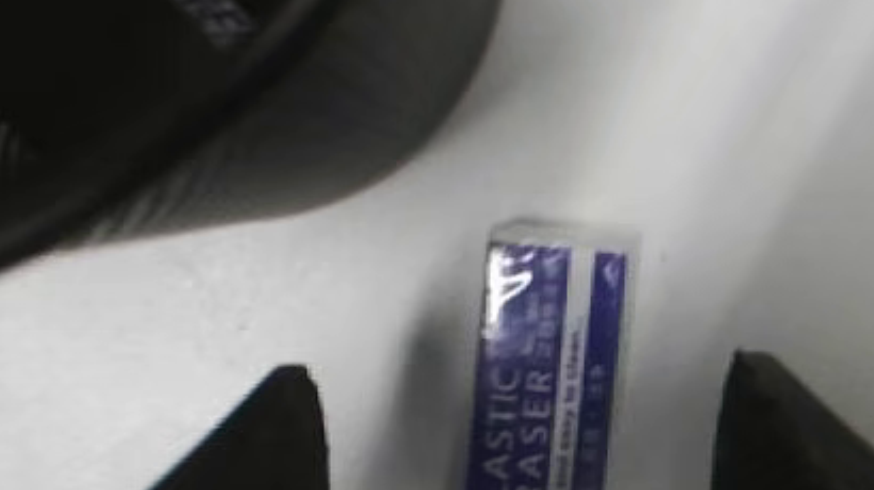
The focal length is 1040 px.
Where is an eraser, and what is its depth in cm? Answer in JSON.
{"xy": [555, 316], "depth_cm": 13.1}
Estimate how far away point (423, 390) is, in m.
0.142
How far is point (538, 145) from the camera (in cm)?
14.0
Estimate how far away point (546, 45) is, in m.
0.140
